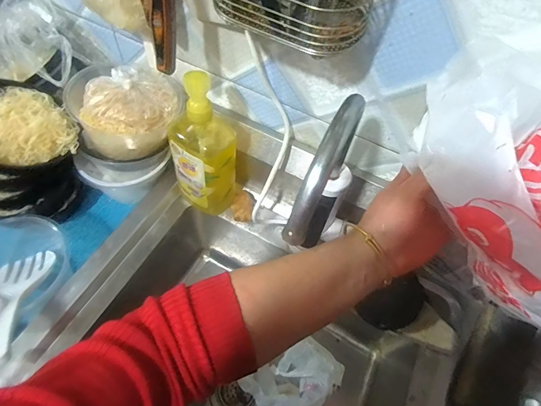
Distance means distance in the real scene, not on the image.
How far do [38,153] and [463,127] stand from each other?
565 millimetres

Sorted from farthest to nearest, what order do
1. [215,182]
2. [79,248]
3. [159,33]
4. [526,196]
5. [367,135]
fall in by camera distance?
[79,248] → [215,182] → [367,135] → [159,33] → [526,196]

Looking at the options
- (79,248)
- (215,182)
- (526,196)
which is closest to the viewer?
(526,196)

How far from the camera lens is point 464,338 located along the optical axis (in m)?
0.567

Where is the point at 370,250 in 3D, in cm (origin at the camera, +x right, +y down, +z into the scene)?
(8.2, 3.9, 29.0)

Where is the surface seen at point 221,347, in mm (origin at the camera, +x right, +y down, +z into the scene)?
(-38, 111, 273)

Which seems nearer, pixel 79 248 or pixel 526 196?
pixel 526 196

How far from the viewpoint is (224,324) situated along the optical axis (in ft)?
0.894

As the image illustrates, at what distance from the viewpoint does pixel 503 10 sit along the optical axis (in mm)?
311

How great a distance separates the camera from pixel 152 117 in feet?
1.806

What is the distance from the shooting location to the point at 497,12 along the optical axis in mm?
314

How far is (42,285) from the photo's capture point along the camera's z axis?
0.549 m

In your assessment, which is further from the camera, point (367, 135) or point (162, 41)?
point (367, 135)

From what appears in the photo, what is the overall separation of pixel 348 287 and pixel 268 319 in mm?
71

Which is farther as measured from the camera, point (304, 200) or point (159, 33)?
point (159, 33)

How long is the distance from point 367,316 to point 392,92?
349 mm

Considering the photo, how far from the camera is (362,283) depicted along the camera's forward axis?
0.967ft

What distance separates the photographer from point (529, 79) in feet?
0.866

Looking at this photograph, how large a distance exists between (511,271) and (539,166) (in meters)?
0.083

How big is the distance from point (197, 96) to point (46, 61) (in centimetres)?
35.7

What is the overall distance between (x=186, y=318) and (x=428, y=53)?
1.169 ft

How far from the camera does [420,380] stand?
0.534 m

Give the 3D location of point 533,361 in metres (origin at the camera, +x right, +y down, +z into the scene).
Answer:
(0.410, 0.247, 0.551)
